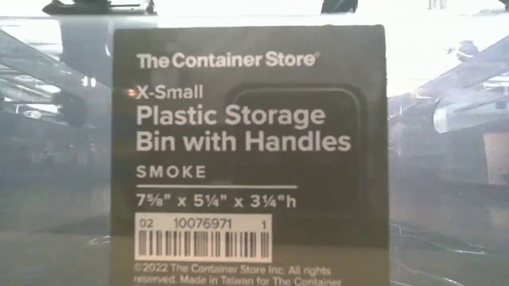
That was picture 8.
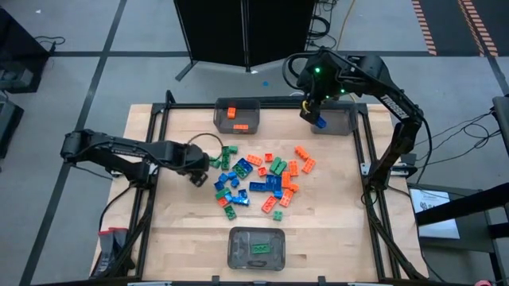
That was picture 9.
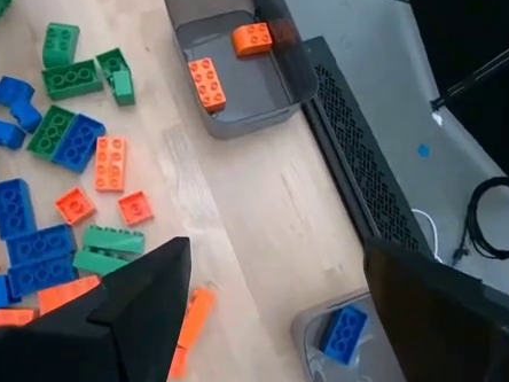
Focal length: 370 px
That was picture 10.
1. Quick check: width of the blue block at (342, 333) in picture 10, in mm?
38 millimetres
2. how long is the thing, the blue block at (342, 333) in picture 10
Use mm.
64 millimetres
